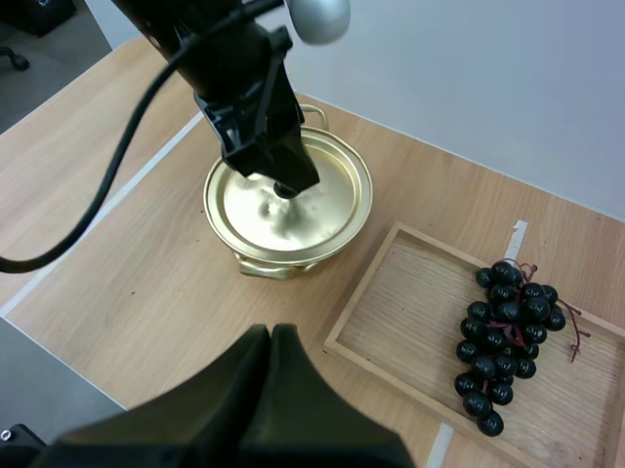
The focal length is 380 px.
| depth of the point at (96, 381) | 366 mm |
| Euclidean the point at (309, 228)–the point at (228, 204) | 88 mm |
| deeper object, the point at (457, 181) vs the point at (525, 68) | the point at (457, 181) |
